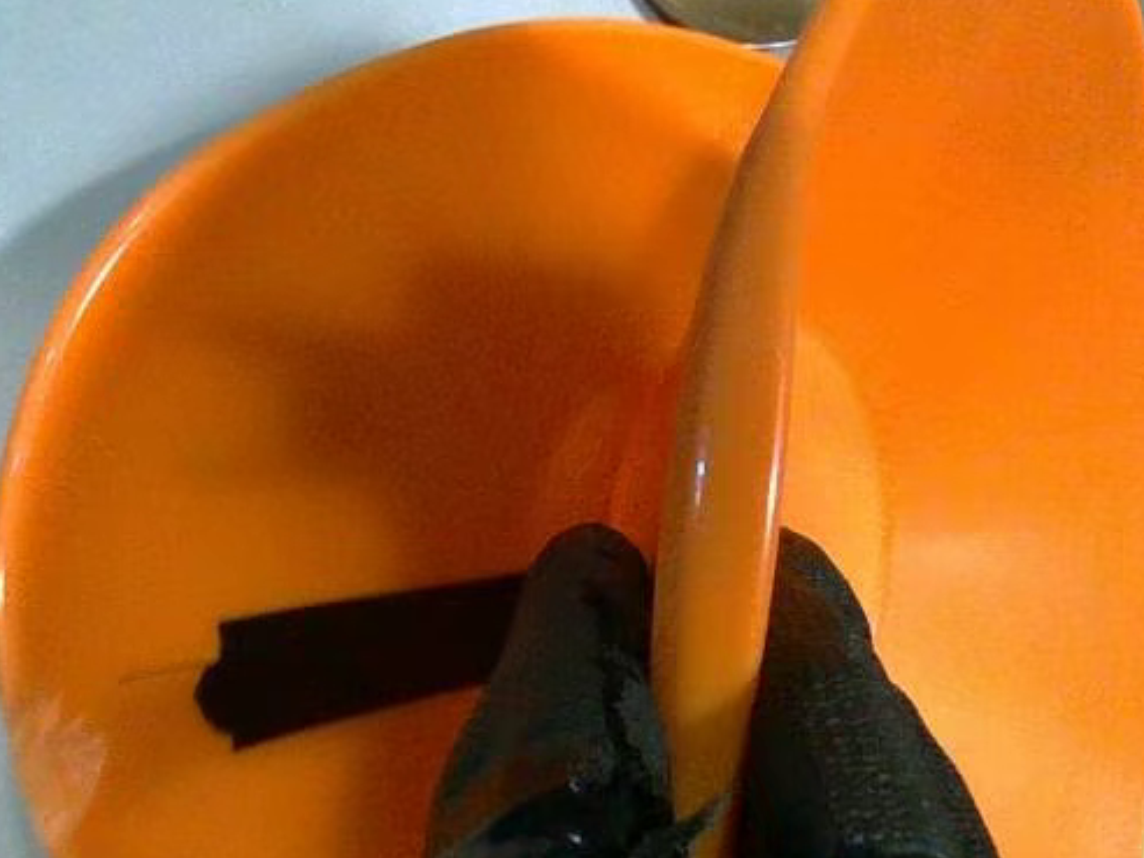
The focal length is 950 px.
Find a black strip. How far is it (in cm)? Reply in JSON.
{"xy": [335, 656], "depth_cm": 12.9}
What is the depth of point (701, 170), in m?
0.165
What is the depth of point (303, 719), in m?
0.125
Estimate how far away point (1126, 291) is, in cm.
17.2
